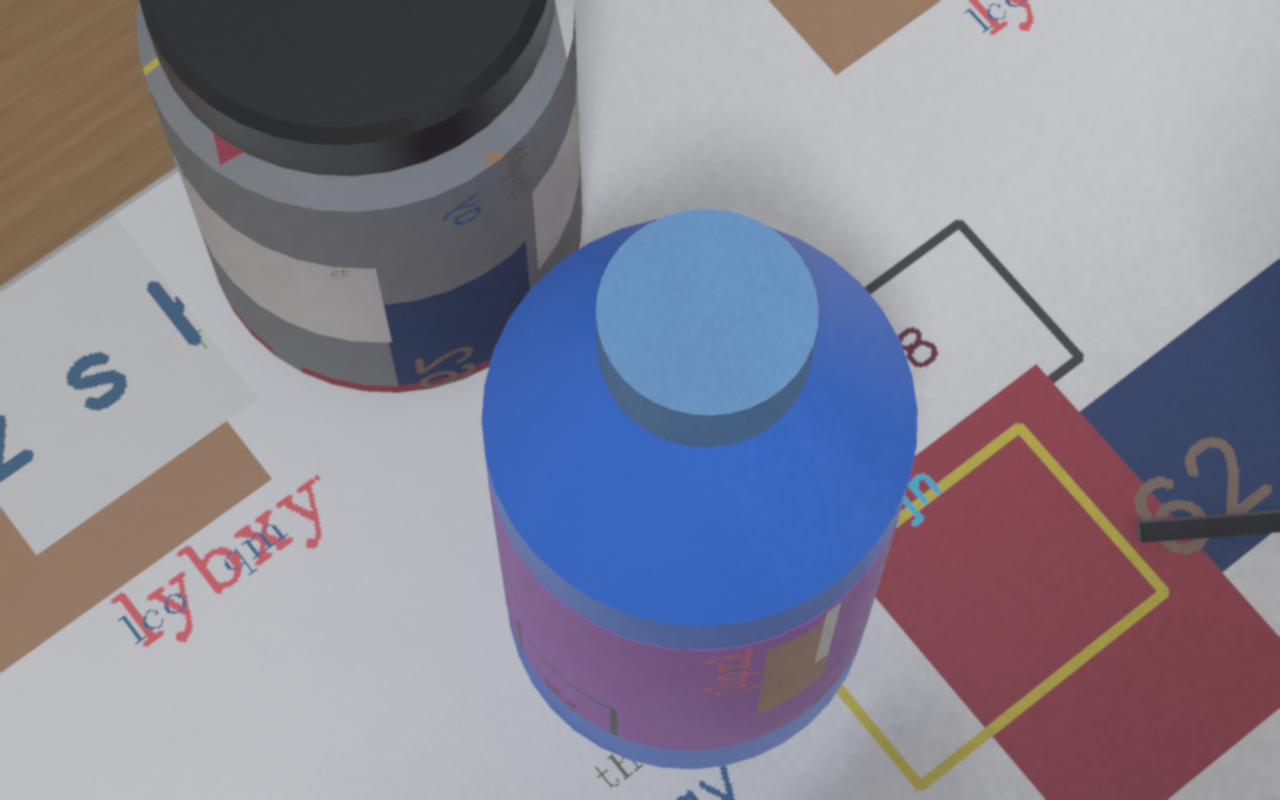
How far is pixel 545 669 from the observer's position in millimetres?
466

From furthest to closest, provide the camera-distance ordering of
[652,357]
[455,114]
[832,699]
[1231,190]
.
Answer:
[1231,190]
[832,699]
[455,114]
[652,357]

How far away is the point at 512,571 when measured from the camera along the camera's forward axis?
43.5 centimetres

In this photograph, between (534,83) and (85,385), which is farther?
(85,385)

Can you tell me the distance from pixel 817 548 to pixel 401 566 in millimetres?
124

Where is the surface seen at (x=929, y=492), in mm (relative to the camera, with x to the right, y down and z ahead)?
(53, 17, 506)

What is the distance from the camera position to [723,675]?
427 millimetres

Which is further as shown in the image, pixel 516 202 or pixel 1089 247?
pixel 1089 247

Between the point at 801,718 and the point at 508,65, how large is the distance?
0.432ft

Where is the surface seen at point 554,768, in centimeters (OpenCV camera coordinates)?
(-1.5, 6.5, 48.8)

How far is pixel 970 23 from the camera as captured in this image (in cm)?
53.9

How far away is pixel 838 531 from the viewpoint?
1.308 ft

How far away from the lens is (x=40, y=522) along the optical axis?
19.81 inches

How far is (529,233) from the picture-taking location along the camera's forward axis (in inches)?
18.47

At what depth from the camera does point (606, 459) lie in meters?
0.389

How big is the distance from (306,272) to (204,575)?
0.072 m

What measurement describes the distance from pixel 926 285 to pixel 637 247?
0.507 ft
